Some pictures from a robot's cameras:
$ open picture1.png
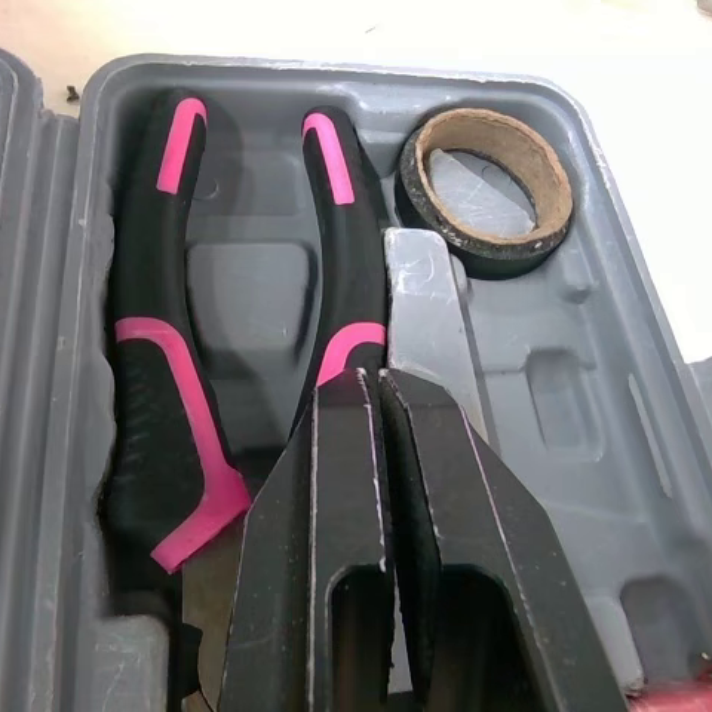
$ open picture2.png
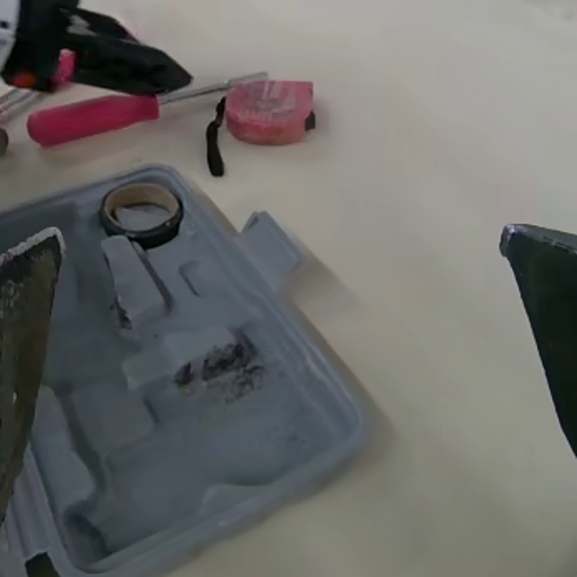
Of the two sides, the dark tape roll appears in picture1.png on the right.
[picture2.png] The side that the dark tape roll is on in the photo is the left.
